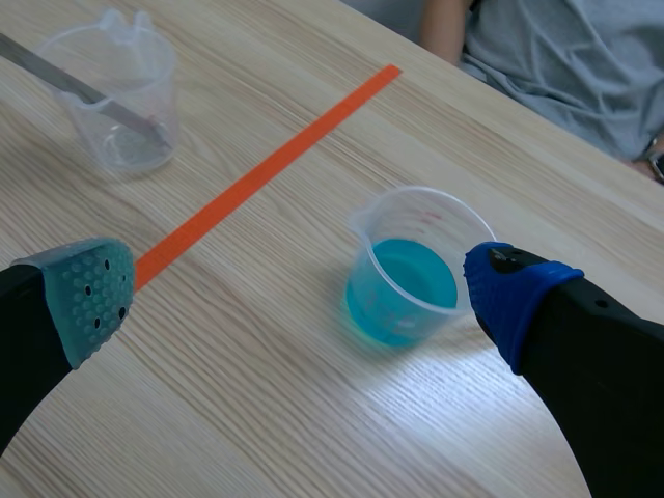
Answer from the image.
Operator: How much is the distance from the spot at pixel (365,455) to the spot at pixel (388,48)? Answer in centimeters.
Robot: roughly 45.5 centimetres
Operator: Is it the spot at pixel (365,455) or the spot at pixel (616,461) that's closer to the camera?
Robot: the spot at pixel (616,461)
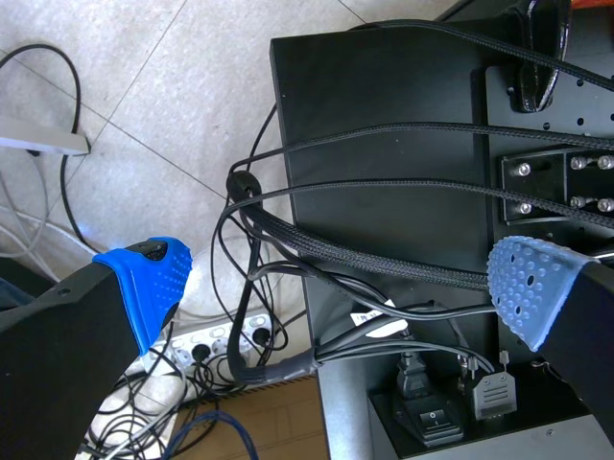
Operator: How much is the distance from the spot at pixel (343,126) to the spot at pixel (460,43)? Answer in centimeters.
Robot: roughly 11.1 centimetres
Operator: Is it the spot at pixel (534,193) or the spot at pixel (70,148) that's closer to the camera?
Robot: the spot at pixel (534,193)
